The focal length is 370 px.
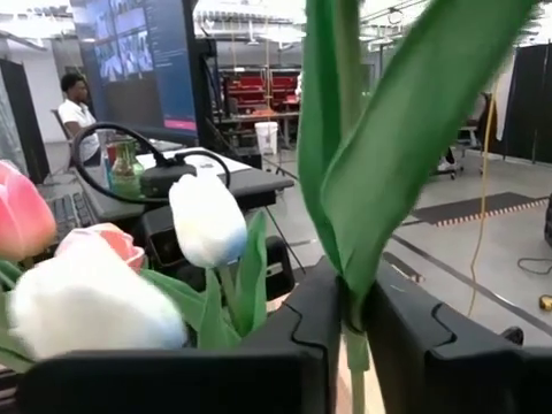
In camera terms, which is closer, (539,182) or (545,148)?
(539,182)

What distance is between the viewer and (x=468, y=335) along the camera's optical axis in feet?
0.191

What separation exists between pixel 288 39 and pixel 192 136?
5.505 metres

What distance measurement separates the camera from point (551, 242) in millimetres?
2731

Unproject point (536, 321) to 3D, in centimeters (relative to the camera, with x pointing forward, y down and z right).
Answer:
(190.5, 64.0, 145.2)

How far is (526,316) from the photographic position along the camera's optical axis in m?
1.950

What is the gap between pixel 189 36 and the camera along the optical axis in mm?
737

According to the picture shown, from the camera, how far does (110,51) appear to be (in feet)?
3.404

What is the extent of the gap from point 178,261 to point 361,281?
0.295 metres

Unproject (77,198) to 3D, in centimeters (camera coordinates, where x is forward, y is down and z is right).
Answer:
(106.4, -2.3, -53.6)

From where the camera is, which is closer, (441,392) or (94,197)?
(441,392)

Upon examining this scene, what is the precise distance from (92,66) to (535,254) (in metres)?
3.047

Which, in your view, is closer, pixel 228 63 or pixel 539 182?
pixel 539 182

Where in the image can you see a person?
[78,115]

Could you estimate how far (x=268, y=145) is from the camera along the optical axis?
6120 millimetres

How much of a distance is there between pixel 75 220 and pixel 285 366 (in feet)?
3.114

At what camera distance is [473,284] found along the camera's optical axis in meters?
2.330

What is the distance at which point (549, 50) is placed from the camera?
15.802ft
